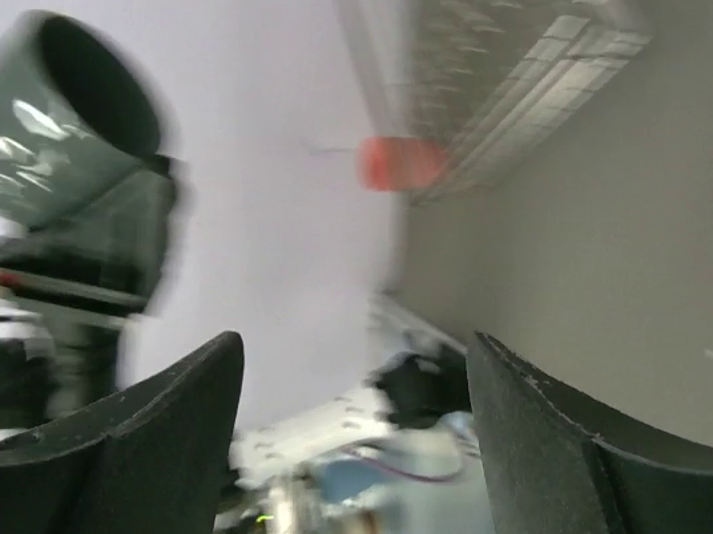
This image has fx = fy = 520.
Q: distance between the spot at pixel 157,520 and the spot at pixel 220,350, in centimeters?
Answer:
4.4 cm
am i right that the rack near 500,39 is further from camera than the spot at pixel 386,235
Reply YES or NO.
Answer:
NO
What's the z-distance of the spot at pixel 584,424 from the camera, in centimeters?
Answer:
8.2 cm
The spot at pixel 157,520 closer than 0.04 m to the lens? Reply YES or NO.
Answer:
NO
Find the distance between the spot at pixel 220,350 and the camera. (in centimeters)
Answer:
12.4 cm
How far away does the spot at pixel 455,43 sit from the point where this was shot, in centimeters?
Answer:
67.4 cm
